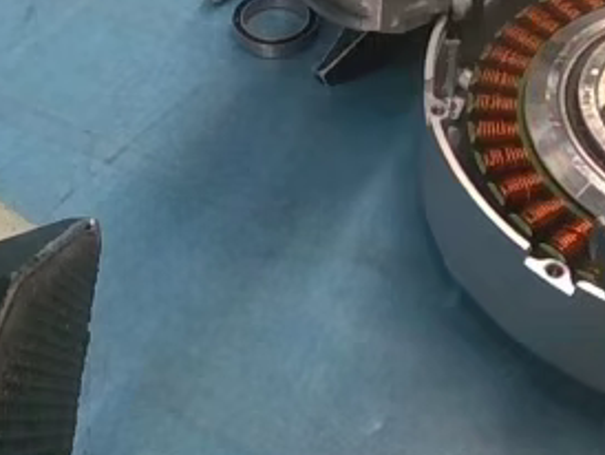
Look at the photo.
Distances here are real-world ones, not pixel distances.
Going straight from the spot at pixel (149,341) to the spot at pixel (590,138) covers 8.1 cm.
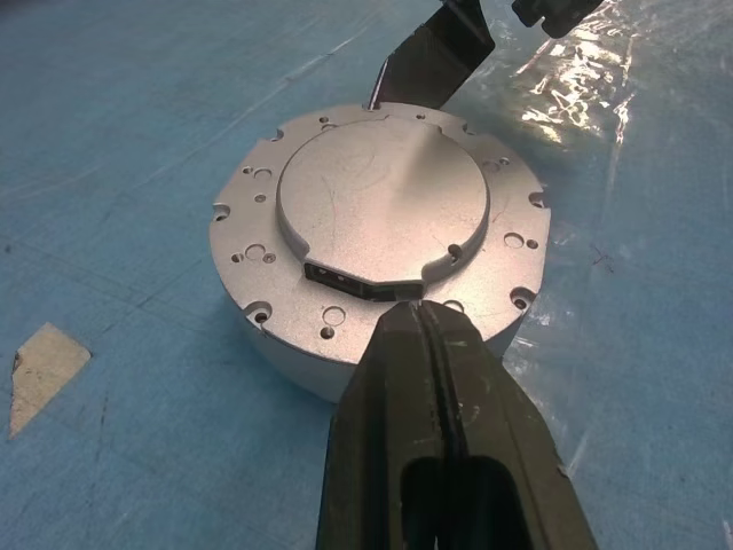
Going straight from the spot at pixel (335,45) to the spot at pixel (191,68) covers 9.3 cm.
